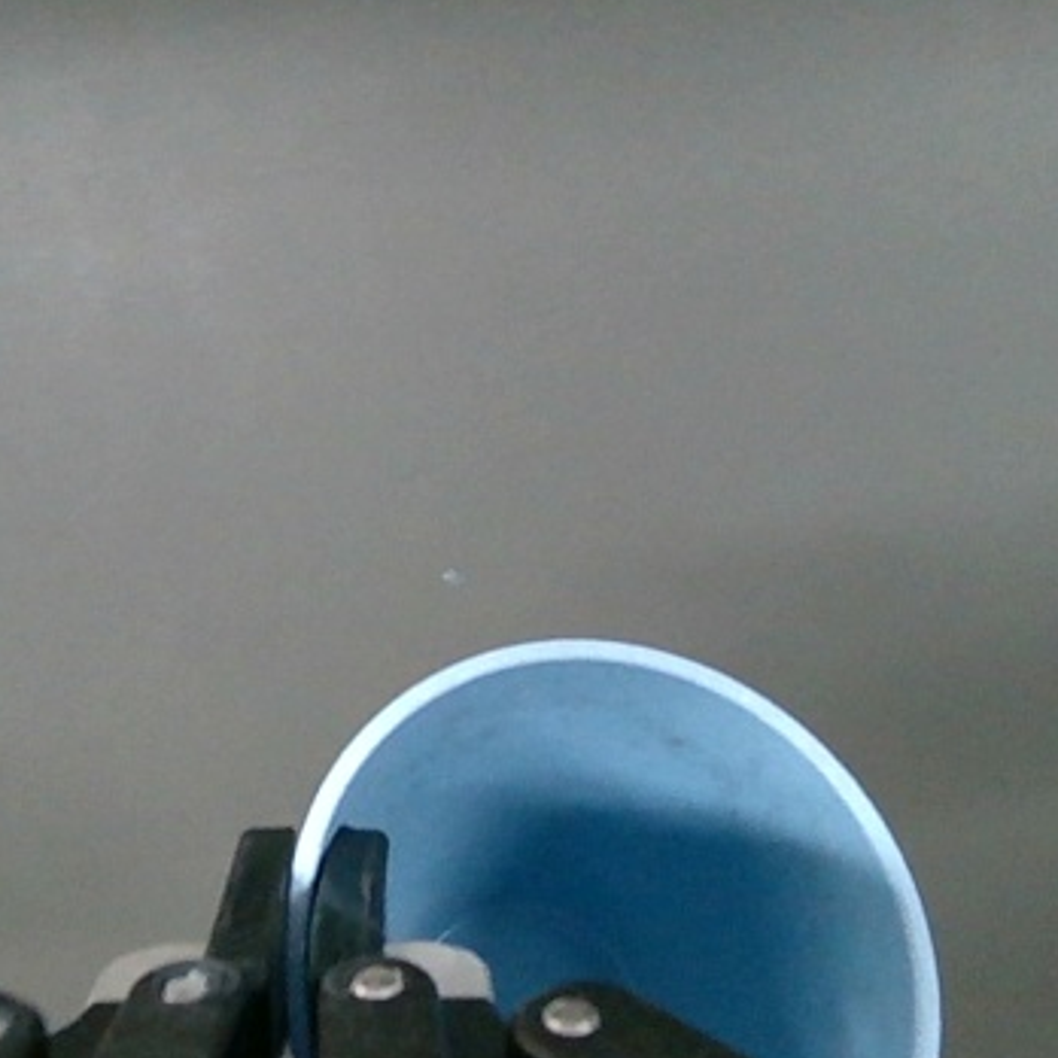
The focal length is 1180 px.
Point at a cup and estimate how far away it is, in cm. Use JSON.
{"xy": [655, 886], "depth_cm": 19.1}
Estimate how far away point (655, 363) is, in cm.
54.8
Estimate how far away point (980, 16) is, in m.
0.518
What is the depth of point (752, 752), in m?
0.162
